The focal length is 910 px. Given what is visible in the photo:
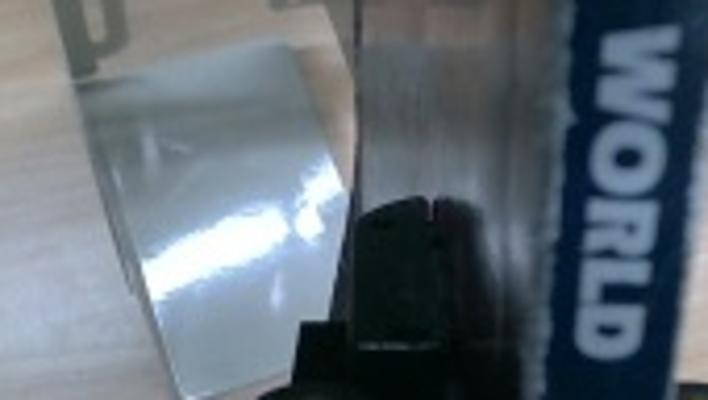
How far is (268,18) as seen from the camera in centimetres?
38.2

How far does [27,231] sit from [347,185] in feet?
0.396

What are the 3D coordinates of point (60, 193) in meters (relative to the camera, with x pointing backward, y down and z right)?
(-0.341, -0.002, -0.110)

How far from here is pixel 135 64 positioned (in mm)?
365

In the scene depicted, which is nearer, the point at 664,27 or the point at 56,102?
the point at 664,27

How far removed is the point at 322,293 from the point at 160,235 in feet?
0.210

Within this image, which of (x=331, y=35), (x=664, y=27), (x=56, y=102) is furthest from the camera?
(x=331, y=35)

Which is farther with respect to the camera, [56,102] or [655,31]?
[56,102]

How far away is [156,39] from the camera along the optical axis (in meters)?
0.371

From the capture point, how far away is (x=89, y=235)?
33.6cm

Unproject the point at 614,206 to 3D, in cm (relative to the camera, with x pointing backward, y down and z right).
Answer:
(-4.4, 0.0, 1.3)

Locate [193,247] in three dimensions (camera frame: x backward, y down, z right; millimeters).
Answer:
(-337, 18, -59)

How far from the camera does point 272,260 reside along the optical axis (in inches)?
13.36

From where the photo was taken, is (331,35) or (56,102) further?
(331,35)

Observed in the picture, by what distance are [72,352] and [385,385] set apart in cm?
26.0

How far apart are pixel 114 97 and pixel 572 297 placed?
33.2 cm

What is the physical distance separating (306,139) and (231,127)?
1.18 inches

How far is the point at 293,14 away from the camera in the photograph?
38.5 centimetres

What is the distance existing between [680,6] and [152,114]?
0.331 metres

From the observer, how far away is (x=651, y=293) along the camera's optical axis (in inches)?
1.79

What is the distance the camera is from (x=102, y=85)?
1.178 feet

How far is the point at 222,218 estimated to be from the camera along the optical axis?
0.343m

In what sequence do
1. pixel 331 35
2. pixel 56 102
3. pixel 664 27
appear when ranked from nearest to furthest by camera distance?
pixel 664 27
pixel 56 102
pixel 331 35
